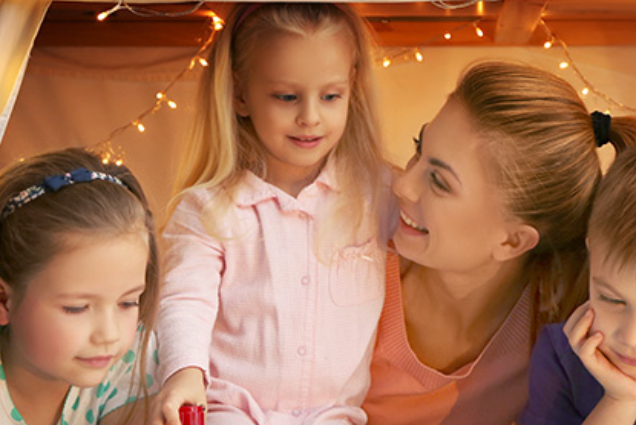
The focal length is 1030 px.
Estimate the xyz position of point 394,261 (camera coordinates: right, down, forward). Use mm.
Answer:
(122, 78, 1627)

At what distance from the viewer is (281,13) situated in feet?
4.96

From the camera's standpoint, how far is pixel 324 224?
61.3 inches

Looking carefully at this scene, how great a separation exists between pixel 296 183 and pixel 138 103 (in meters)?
0.60

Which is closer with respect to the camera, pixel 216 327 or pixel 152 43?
pixel 216 327

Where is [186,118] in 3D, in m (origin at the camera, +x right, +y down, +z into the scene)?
(-0.26, -0.19, 2.09)

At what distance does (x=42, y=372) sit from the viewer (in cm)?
129

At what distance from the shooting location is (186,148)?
1.64 metres

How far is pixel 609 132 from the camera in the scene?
150 centimetres

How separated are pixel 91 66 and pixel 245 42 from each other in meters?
0.62

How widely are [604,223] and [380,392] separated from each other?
0.51 m

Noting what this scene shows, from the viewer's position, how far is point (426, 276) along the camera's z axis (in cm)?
162

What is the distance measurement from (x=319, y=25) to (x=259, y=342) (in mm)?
473

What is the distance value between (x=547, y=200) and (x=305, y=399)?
0.46 m

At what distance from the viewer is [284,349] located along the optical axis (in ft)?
4.95

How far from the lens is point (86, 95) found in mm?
2067

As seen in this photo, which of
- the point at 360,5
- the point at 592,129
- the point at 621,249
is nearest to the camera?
the point at 621,249

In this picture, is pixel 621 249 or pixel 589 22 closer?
pixel 621 249

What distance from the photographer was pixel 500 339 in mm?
1588

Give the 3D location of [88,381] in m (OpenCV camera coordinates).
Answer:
(-0.28, 0.21, 1.26)

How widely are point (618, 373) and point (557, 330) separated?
6.8 inches

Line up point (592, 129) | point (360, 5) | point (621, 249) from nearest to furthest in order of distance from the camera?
1. point (621, 249)
2. point (592, 129)
3. point (360, 5)
